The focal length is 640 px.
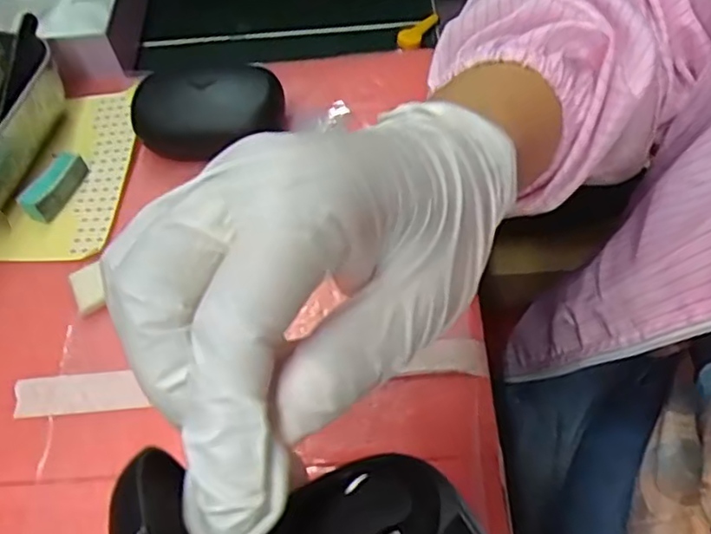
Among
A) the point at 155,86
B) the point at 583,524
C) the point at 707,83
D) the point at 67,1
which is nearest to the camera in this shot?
the point at 707,83

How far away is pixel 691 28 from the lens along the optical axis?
273mm

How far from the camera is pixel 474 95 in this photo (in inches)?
10.16

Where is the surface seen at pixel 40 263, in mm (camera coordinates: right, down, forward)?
(-168, -2, 343)

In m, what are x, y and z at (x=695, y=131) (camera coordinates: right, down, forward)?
(0.154, -0.062, 0.291)

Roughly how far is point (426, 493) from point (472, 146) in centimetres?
10.1

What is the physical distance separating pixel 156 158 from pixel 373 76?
14.5 cm

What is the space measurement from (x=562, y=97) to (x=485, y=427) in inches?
5.61

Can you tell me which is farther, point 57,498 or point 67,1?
point 67,1

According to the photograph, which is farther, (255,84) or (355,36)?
(355,36)

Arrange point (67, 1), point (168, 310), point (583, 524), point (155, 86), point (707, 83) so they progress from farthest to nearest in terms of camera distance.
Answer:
point (67, 1)
point (155, 86)
point (583, 524)
point (707, 83)
point (168, 310)

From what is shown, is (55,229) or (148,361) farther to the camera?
(55,229)

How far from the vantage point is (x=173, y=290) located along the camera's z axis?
144mm

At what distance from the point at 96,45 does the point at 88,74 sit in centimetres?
2.3

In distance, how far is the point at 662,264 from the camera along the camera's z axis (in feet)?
0.82

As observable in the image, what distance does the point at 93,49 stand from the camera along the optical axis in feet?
1.30

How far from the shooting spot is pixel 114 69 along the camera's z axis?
408 mm

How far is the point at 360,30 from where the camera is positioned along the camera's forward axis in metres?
0.45

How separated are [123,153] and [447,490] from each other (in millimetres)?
286

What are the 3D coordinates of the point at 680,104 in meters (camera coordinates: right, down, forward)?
(0.148, -0.074, 0.294)

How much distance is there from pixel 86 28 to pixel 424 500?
393 millimetres

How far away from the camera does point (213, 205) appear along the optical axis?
15.0cm

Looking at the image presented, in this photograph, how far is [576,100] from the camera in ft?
0.84
